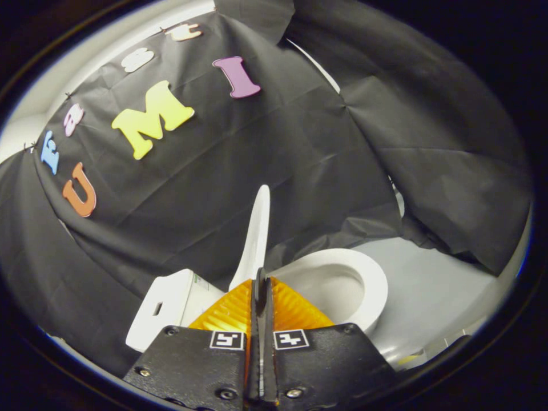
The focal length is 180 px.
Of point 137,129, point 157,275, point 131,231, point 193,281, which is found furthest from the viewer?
point 157,275

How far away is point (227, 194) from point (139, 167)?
0.52 meters

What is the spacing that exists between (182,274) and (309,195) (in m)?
0.81

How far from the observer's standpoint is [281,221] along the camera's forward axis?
109.6 centimetres

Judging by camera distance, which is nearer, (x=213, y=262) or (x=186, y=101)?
(x=186, y=101)

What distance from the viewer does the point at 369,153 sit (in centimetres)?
89.8

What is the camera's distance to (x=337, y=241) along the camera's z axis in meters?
1.19

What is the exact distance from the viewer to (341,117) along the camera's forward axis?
0.83 metres

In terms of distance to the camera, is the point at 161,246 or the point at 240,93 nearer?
the point at 240,93

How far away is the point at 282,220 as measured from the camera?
1094mm

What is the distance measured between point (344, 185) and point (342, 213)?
0.20 meters

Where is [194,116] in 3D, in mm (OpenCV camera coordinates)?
(-375, -502, 733)

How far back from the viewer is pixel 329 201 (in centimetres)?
107.2

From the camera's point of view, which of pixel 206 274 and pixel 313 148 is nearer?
pixel 313 148

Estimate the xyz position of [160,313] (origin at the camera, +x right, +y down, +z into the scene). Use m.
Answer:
(-0.315, 0.354, 0.355)

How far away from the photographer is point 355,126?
2.768 ft

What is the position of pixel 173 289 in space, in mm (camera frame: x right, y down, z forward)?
(-305, 299, 448)

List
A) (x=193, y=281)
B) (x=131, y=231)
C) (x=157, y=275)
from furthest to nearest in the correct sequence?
(x=157, y=275) > (x=131, y=231) > (x=193, y=281)

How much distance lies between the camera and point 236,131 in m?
0.82

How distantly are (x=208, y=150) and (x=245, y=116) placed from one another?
269mm

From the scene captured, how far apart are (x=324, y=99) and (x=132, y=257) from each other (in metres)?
1.62

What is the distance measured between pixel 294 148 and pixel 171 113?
2.214ft

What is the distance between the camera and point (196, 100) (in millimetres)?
695
